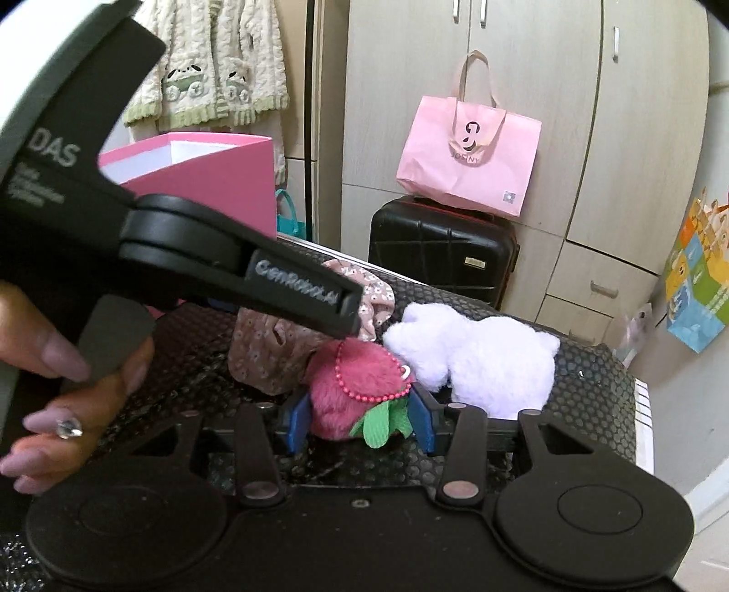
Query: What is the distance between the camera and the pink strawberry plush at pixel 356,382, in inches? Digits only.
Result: 5.0
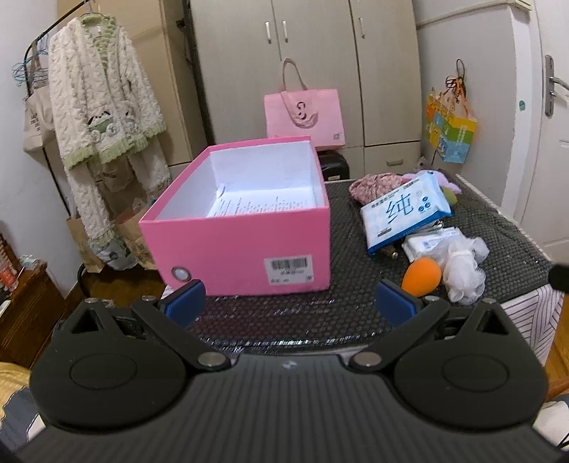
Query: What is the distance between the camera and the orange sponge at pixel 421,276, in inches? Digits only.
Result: 10.1
